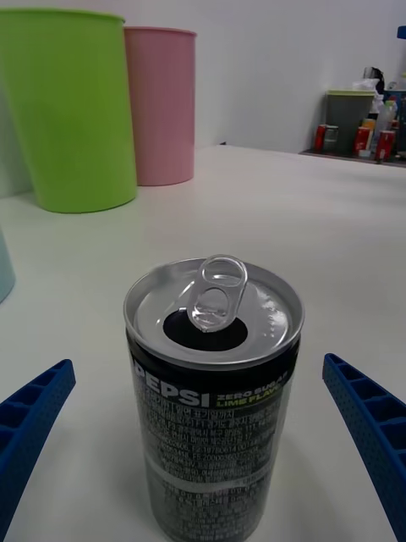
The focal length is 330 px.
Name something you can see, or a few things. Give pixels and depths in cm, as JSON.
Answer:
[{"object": "can", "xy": [214, 398], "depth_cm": 8.3}]

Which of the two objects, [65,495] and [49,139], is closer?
[65,495]

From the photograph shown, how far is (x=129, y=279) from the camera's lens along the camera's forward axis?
306 mm

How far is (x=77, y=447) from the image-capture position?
0.542 ft

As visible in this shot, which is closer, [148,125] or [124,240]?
[124,240]

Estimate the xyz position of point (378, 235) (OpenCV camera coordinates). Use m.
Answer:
(0.207, -0.043, 0.388)

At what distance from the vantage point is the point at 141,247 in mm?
364

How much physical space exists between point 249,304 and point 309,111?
146.4 centimetres

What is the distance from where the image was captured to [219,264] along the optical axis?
0.110 meters

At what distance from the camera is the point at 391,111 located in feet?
5.027

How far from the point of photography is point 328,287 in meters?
0.292

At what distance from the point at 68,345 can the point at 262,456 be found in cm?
17.0

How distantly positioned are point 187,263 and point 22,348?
0.566 ft

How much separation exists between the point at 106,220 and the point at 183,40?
0.293m

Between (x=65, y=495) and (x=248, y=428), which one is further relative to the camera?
(x=65, y=495)

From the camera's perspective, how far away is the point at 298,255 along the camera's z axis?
34.4 centimetres

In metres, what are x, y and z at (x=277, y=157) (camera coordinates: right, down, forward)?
(0.175, -0.270, 0.773)

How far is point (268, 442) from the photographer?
0.101m
